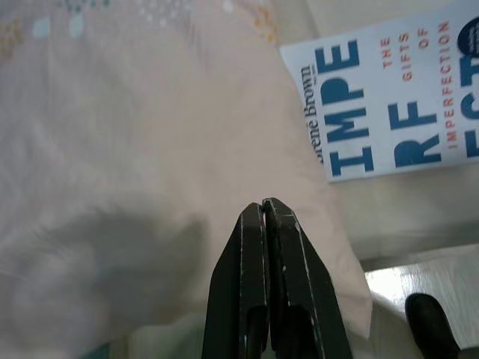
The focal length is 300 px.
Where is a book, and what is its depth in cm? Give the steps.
Pixel: (389, 105)
Edges: (379, 25), (417, 169)
Apparent size = √((417 - 379)² + (169 - 25)²) = 149 px
Physical size ≈ 14.7 cm
Distance from the camera = focal length × physical size / apparent size = 300 × 14.7 / 149 = 29.6 cm
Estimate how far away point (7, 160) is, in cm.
24.8
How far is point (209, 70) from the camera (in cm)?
25.6
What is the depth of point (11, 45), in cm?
28.5
